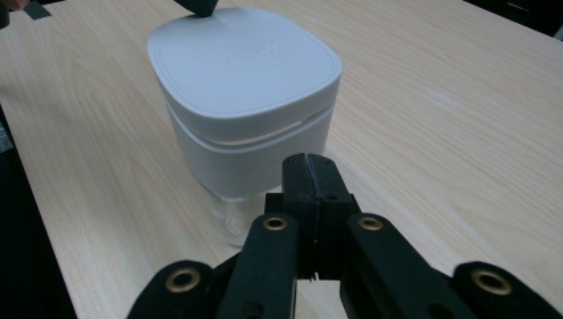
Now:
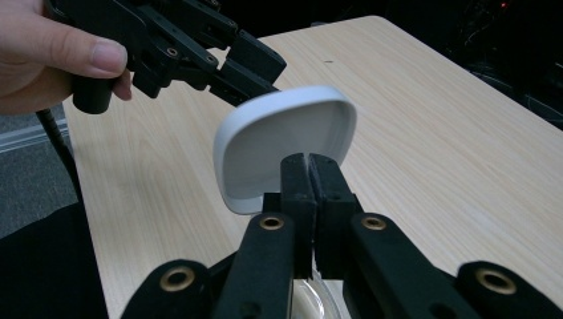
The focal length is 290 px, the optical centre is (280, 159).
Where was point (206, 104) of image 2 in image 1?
[146, 28]
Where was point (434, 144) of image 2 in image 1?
[390, 42]
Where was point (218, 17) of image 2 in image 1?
moved
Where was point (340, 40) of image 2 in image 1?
out of view
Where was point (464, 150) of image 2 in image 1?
[420, 45]
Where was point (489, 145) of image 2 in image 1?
[445, 39]
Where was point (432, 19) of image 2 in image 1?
out of view
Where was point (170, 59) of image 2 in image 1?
out of view
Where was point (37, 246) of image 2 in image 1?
out of view
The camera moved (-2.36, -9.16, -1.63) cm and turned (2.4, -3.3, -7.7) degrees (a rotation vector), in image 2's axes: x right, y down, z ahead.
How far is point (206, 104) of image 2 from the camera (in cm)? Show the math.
Match in image 1: (146, 28)
Lens distortion: small
Without the rotation = (146, 28) rotated by (-2.4, 3.3, 7.7) degrees = (185, 30)
Parallax in y = 30 − 104 = -74 px
Pixels from centre = 30 − 159 = -129 px
Depth = (focal length × move down − pixels from centre × move ahead) ÷ parallax = (290 × (-9.16) − (-129) × (-1.63)) ÷ (-74) = (-2656.4 − 210.27) ÷ (-74) = -2866.67 ÷ (-74) = 38.7 cm
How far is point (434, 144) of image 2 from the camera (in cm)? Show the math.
Match in image 1: (390, 42)
Lens distortion: small
Without the rotation = (390, 42) rotated by (-2.4, 3.3, 7.7) degrees = (422, 70)
Parallax in y = 70 − 144 = -74 px
Pixels from centre = 70 − 159 = -89 px
Depth = (focal length × move down − pixels from centre × move ahead) ÷ parallax = (290 × (-9.16) − (-89) × (-1.63)) ÷ (-74) = (-2656.4 − 145.07) ÷ (-74) = -2801.47 ÷ (-74) = 37.9 cm
